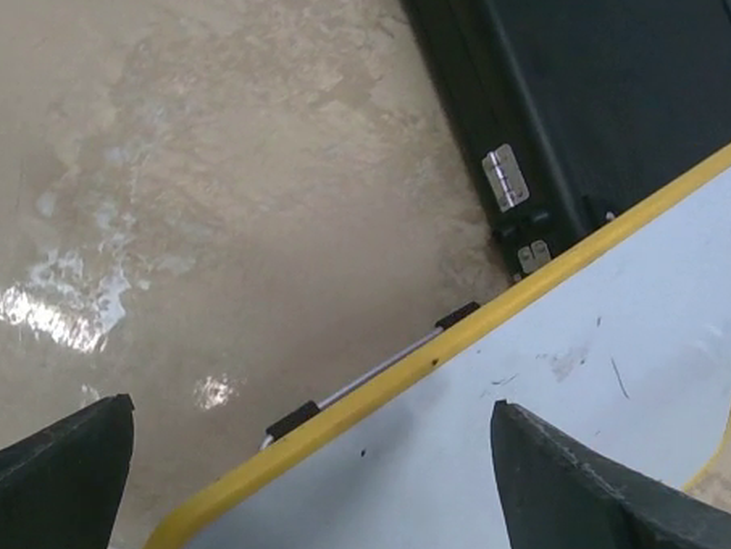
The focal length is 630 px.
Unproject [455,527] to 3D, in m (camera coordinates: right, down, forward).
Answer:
(0.030, 0.083, 0.203)

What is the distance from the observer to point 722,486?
39.7 centimetres

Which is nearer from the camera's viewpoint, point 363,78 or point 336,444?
point 336,444

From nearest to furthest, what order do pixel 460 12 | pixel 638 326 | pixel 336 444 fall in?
pixel 336 444, pixel 638 326, pixel 460 12

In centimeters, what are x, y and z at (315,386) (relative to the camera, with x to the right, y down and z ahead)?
(-2.5, 5.5, 30.6)

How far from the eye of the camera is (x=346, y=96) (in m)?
0.354

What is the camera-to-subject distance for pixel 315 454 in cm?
14.8

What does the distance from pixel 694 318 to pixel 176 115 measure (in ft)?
0.836

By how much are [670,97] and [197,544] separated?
35.4cm

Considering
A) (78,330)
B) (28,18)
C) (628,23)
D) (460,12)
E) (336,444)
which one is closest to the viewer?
(336,444)

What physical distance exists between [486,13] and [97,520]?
0.302m

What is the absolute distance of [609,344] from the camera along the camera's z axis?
0.734ft

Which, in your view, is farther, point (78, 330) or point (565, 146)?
point (565, 146)

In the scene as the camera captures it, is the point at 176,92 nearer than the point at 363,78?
Yes

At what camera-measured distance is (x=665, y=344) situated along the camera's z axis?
25.6 cm

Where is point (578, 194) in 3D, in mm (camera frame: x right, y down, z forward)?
(107, -40, 321)

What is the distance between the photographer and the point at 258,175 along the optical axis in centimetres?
32.2

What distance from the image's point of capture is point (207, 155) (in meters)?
0.313

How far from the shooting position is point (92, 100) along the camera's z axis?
297 mm

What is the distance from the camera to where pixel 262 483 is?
14.1 cm

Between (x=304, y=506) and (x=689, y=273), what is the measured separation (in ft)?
0.583

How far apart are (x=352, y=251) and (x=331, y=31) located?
0.129 m

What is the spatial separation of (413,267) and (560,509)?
0.248 m
